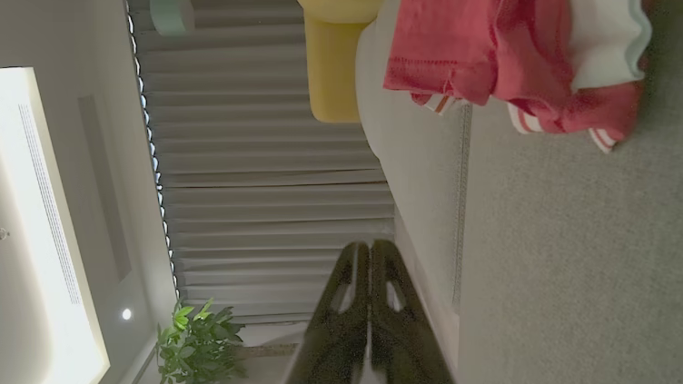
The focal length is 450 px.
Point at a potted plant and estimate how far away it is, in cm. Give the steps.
Pixel: (197, 343)
Edges: (162, 383), (235, 323)
Size in pixels = sqrt((235 - 162)^2 + (383 - 323)^2) = 94 px
True size: about 74.9 cm
Depth = focal length * true size / size in pixels = 450 * 74.9 / 94 = 358.6 cm
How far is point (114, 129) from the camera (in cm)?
355.3
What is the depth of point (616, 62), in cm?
14.2
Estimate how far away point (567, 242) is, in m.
0.21
